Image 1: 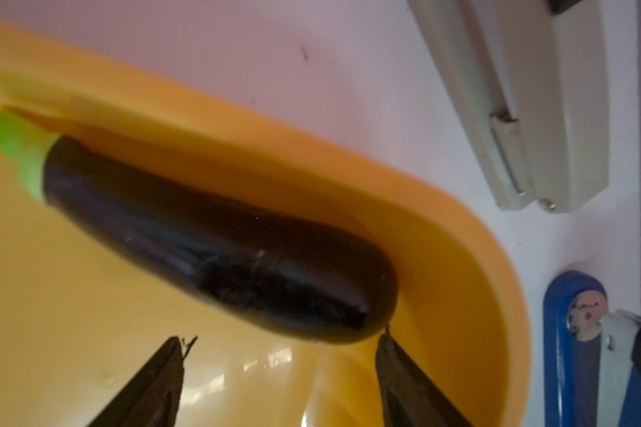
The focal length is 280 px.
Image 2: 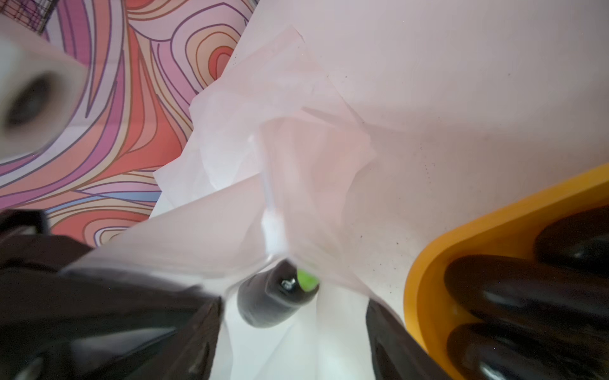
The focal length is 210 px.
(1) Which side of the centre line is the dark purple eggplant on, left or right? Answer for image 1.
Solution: left
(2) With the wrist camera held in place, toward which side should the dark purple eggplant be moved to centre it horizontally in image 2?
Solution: left
